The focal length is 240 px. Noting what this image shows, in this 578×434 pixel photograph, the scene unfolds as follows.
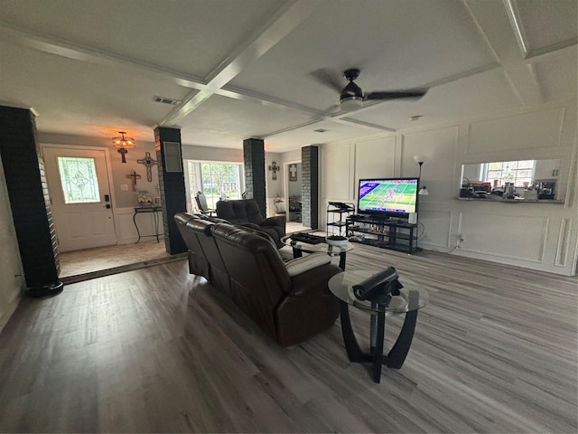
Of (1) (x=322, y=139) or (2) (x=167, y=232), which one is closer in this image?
(2) (x=167, y=232)

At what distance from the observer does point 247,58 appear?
75.5 inches

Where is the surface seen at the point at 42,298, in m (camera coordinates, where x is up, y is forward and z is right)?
(-0.96, 2.82, -2.91)

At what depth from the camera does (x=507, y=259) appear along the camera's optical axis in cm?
371

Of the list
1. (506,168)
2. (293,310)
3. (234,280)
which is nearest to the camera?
(293,310)

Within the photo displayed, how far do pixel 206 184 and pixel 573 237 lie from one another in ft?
23.4

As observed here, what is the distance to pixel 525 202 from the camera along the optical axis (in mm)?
3451

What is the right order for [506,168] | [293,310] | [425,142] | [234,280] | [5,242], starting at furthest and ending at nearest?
[425,142] > [506,168] > [5,242] > [234,280] > [293,310]

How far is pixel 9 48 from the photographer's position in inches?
69.8

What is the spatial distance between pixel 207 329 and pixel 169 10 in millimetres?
2388

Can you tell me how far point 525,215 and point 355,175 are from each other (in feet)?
9.90

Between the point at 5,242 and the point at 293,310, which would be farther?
the point at 5,242

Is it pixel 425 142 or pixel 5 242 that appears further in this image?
pixel 425 142

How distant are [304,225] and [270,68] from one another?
5075 mm

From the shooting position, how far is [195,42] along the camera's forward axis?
1791 mm

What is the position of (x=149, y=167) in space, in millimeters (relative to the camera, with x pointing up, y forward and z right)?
(1137, 5516, -3224)

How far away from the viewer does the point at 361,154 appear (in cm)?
546

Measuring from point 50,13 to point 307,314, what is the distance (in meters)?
2.60

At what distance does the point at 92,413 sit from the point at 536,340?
10.6 feet

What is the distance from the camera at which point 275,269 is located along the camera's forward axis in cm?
169

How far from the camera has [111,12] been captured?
1458 mm

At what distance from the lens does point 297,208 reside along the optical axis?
812 cm

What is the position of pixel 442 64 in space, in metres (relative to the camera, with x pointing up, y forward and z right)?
(1.36, 2.13, 1.37)
